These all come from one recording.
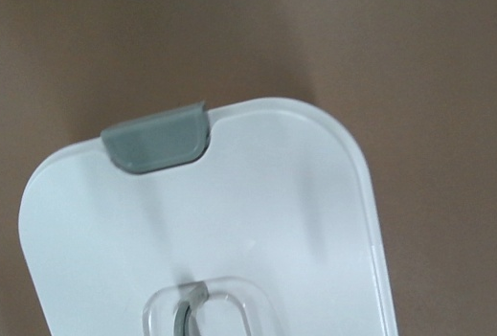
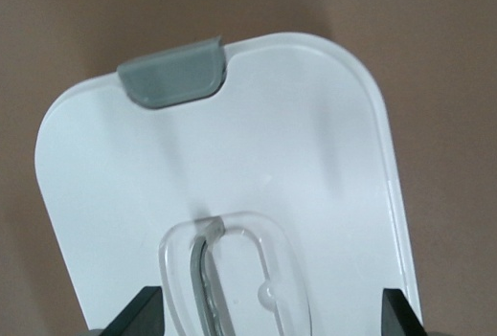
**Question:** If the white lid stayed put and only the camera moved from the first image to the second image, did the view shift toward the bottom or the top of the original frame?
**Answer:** the bottom

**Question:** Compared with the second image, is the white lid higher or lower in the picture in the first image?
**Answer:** lower

